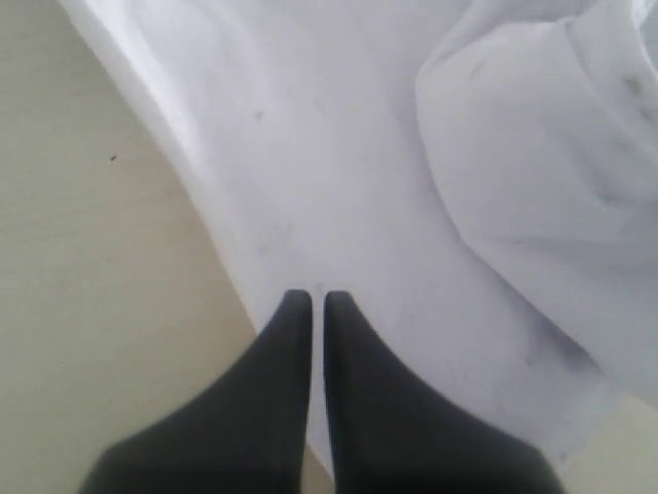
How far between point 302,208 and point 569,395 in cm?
14.5

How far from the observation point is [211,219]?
18.3cm

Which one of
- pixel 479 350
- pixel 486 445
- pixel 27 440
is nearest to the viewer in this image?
pixel 486 445

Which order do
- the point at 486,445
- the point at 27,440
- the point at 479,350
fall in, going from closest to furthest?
1. the point at 486,445
2. the point at 27,440
3. the point at 479,350

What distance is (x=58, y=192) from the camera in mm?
170

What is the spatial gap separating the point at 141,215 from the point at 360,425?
13.7cm

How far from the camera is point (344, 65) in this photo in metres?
0.198

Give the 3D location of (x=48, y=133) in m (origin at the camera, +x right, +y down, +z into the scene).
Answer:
(-0.092, -0.030, 0.168)

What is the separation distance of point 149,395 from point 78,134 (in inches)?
3.60

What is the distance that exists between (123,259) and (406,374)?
0.126 metres

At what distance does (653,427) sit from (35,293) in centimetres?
26.9

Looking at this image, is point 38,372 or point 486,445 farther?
point 38,372

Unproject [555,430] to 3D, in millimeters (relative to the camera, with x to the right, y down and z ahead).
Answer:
(99, 90, 222)

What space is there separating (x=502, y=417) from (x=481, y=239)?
0.246 ft

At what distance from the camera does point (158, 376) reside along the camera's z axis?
174mm

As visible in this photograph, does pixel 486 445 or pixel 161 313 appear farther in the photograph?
pixel 161 313

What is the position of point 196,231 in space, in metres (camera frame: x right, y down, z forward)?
(-0.047, 0.003, 0.184)

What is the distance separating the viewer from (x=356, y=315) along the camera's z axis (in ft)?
0.334

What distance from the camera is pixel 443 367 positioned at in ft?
0.677

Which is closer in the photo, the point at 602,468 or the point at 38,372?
the point at 38,372

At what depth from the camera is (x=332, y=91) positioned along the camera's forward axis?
0.198 meters

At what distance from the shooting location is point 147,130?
178 millimetres

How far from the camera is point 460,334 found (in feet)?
0.689
